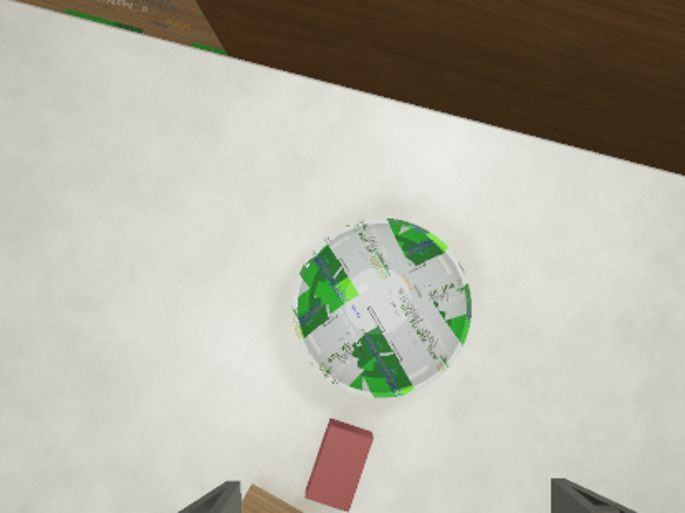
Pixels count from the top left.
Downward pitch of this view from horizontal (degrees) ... 88
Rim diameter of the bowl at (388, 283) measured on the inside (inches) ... 5.0
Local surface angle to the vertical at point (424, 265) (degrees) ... 40
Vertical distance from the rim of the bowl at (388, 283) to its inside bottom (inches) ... 1.8
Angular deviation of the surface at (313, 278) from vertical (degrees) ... 33
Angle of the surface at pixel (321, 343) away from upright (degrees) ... 35
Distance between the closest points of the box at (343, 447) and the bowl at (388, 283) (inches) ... 1.8
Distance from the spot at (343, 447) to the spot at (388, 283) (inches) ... 5.3
